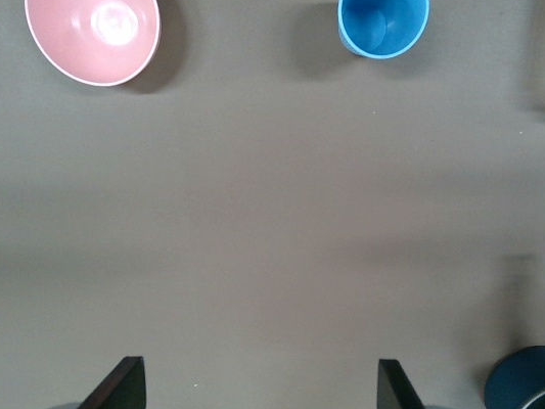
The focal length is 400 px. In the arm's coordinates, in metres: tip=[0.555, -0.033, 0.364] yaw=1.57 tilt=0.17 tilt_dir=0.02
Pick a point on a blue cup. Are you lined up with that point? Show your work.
Blue cup: at (383, 11)
Going straight down, the gripper lands at: (279, 190)
Error right in the picture ≈ 0.122 m
Error up in the picture ≈ 0.208 m
Picture right, in the arm's axes = (cos(yaw), sin(yaw)) = (cos(1.57), sin(1.57)) = (0.001, 1.000)
Picture up, in the arm's axes = (-sin(yaw), cos(yaw)) = (-1.000, 0.001)
Move = error right · picture right + error up · picture up = 0.122 · (0.001, 1.000) + 0.208 · (-1.000, 0.001) = (-0.208, 0.122) m
Target = tip + move = (0.555, -0.033) + (-0.208, 0.122) = (0.347, 0.089) m
Length of the move = √((-0.208)² + 0.122²) = 0.241 m
Lined up (within 0.02 m)? 0.241 ≥ 0.02, so no
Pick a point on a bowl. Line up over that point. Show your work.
Bowl: at (95, 25)
Going straight down, the gripper lands at: (279, 190)
Error right in the picture ≈ -0.203 m
Error up in the picture ≈ 0.197 m
Picture right, in the arm's axes = (cos(yaw), sin(yaw)) = (cos(1.57), sin(1.57)) = (0.001, 1.000)
Picture up, in the arm's axes = (-sin(yaw), cos(yaw)) = (-1.000, 0.001)
Move = error right · picture right + error up · picture up = -0.203 · (0.001, 1.000) + 0.197 · (-1.000, 0.001) = (-0.197, -0.203) m
Target = tip + move = (0.555, -0.033) + (-0.197, -0.203) = (0.358, -0.236) m
Length of the move = √((-0.197)² + (-0.203)²) = 0.283 m
Lined up to begin with (within 0.02 m)? 0.283 ≥ 0.02, so no
